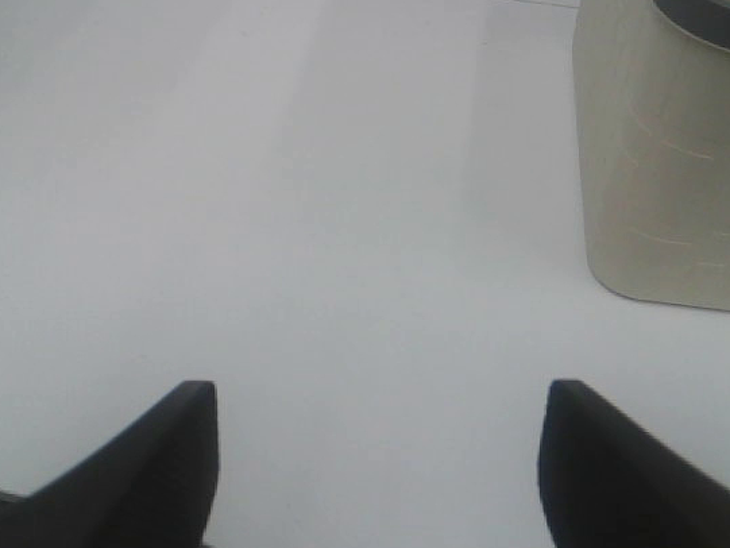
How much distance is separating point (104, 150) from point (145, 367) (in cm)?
20.0

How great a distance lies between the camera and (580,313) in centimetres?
42.2

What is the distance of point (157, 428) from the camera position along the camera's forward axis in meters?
0.097

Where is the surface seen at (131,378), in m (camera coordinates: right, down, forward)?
(-0.136, 0.061, 0.401)

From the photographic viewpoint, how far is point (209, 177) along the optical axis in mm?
500

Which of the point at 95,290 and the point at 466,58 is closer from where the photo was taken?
the point at 95,290

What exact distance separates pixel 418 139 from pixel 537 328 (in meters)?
0.186

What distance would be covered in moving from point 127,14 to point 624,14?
0.455 metres

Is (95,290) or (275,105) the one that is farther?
(275,105)

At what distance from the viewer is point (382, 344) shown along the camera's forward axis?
0.411 m

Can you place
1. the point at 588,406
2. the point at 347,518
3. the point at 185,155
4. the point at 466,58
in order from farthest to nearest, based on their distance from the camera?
1. the point at 466,58
2. the point at 185,155
3. the point at 347,518
4. the point at 588,406

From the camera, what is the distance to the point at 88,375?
1.321ft

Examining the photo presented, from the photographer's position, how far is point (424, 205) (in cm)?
48.0

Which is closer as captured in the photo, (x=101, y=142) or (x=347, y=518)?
(x=347, y=518)

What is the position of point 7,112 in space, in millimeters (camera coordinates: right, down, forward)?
(-285, -129, 547)

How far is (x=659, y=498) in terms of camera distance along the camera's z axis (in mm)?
80

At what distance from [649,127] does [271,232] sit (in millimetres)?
249

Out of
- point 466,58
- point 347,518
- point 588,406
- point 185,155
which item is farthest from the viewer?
point 466,58

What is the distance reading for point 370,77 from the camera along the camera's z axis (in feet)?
1.869

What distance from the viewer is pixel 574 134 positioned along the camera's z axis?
52.2 centimetres

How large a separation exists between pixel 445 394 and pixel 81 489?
1.054 ft

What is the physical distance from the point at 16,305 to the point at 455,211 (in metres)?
0.293

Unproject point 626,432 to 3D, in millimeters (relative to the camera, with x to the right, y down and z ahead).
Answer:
(38, 23, 97)
